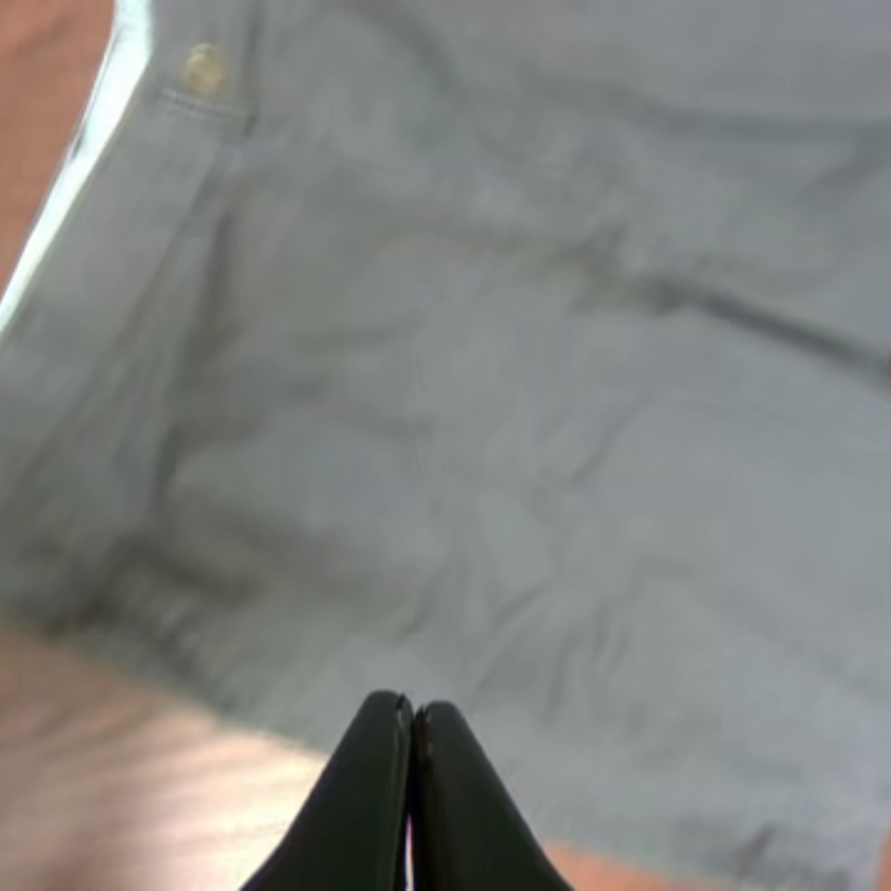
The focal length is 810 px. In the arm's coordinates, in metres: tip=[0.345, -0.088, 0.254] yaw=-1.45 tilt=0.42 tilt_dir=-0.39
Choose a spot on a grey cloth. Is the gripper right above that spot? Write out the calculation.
Grey cloth: pixel (345, 456)
Spot straight below the gripper: (286, 471)
Gap right in the picture ≈ 0.026 m
Gap up in the picture ≈ 0.007 m
Picture right, in the arm's axes = (cos(yaw), sin(yaw)) = (cos(-1.45), sin(-1.45)) = (0.121, -0.993)
Picture up, in the arm's axes = (-sin(yaw), cos(yaw)) = (0.993, 0.121)
Move = gap right · picture right + gap up · picture up = 0.026 · (0.121, -0.993) + 0.007 · (0.993, 0.121) = (0.010, -0.025) m
Goal = tip + move = (0.345, -0.088) + (0.010, -0.025) = (0.355, -0.113) m
Distance to move = √(0.010² + (-0.025)²) = 0.027 m
Lined up (within 0.02 m)? 0.027 ≥ 0.02, so no
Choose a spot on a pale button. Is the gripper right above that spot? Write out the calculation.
Pale button: pixel (201, 70)
Spot straight below the gripper: (286, 471)
Gap right in the picture ≈ -0.034 m
Gap up in the picture ≈ 0.165 m
Picture right, in the arm's axes = (cos(yaw), sin(yaw)) = (cos(-1.45), sin(-1.45)) = (0.121, -0.993)
Picture up, in the arm's axes = (-sin(yaw), cos(yaw)) = (0.993, 0.121)
Move = gap right · picture right + gap up · picture up = -0.034 · (0.121, -0.993) + 0.165 · (0.993, 0.121) = (0.160, 0.054) m
Goal = tip + move = (0.345, -0.088) + (0.160, 0.054) = (0.505, -0.034) m
Distance to move = √(0.160² + 0.054²) = 0.169 m
Lined up (within 0.02 m)? 0.169 ≥ 0.02, so no
